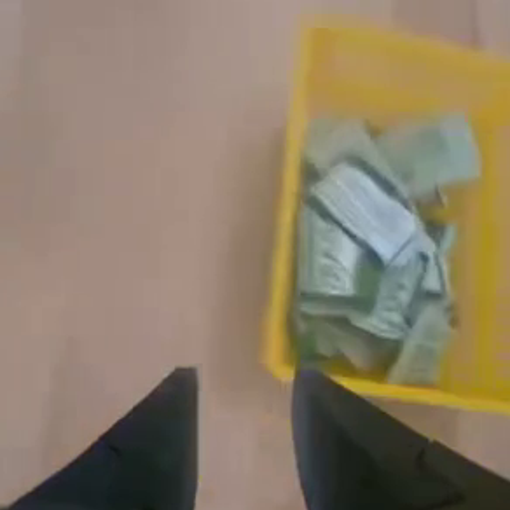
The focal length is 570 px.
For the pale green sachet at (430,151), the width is 41 mm.
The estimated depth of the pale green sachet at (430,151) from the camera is 261 mm.
